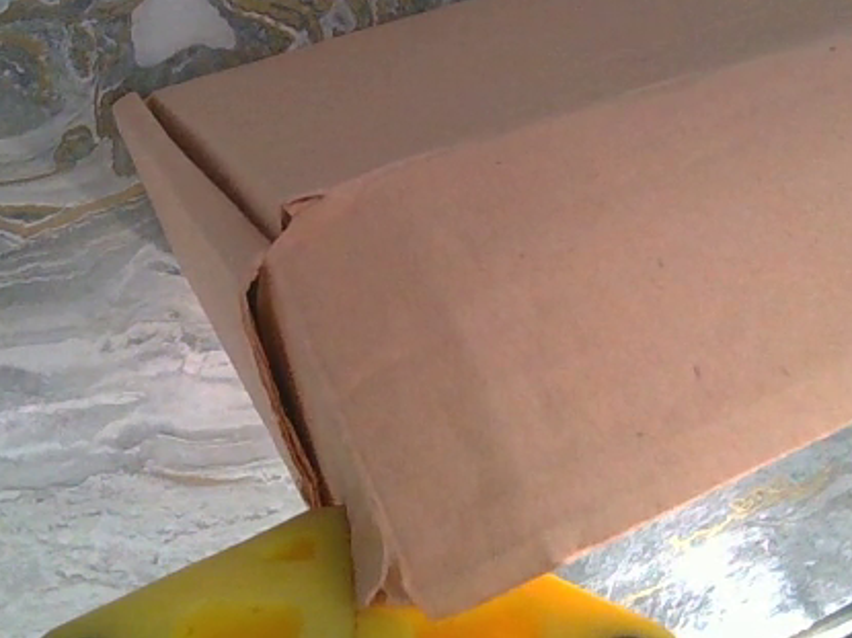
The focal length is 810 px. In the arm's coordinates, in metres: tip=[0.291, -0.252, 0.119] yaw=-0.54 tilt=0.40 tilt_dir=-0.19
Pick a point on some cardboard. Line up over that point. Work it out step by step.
Cardboard: pixel (549, 253)
Going straight down, the gripper lands at: (183, 275)
Offset right in the image ~ 0.017 m
Offset up in the image ~ 0.037 m
Image right, in the arm's axes = (cos(yaw), sin(yaw)) = (cos(-0.54), sin(-0.54)) = (0.858, -0.514)
Image up, in the arm's axes = (-sin(yaw), cos(yaw)) = (0.514, 0.858)
Move = offset right * image right + offset up * image up = 0.017 * (0.858, -0.514) + 0.037 * (0.514, 0.858) = (0.034, 0.023) m
Target = tip + move = (0.291, -0.252) + (0.034, 0.023) = (0.325, -0.229) m
Length of the move = sqrt(0.034**2 + 0.023**2) = 0.041 m
Lined up before the move (within 0.02 m)? 0.041 >= 0.02, so no
